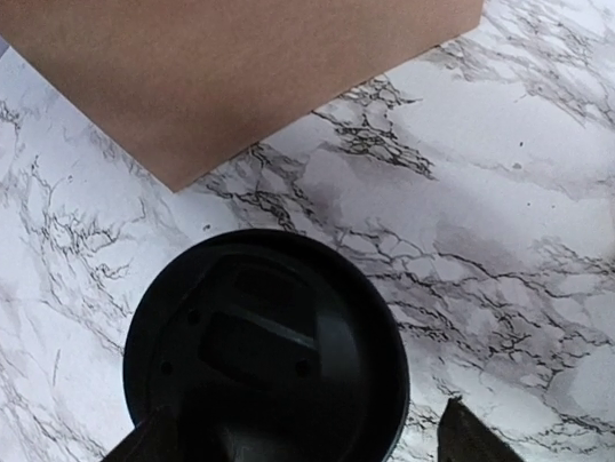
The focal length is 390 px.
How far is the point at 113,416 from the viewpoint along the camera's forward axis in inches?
8.71

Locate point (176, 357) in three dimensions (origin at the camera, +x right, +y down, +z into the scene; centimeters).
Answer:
(-3.7, 3.5, 10.3)

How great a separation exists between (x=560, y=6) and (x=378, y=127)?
0.689 ft

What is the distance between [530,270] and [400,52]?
0.540 feet

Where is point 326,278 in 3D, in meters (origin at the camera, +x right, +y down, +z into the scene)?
(0.005, 0.012, 0.098)

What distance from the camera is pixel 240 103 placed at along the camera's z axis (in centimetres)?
22.4

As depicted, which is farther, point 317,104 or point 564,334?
point 317,104

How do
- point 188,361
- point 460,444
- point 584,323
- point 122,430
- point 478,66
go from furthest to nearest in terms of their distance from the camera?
point 478,66
point 122,430
point 584,323
point 188,361
point 460,444

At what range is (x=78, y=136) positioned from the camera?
0.299 meters

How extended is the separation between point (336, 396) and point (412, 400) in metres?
0.129

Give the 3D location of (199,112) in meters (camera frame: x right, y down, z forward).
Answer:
(-0.062, -0.068, 0.215)

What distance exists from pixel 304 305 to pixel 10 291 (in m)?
0.307

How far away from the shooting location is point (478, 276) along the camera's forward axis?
0.207 meters

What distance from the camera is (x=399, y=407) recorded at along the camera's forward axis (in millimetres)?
89

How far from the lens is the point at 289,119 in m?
0.255

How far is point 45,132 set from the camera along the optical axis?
31.4cm

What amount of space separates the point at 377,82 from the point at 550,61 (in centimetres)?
13.6

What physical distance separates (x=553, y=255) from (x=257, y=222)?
18.1 cm

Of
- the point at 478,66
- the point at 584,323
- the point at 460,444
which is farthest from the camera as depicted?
the point at 478,66

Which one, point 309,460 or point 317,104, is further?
point 317,104

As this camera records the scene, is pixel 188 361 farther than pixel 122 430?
No

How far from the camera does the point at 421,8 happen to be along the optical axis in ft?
0.715

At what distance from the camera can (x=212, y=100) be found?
0.212m
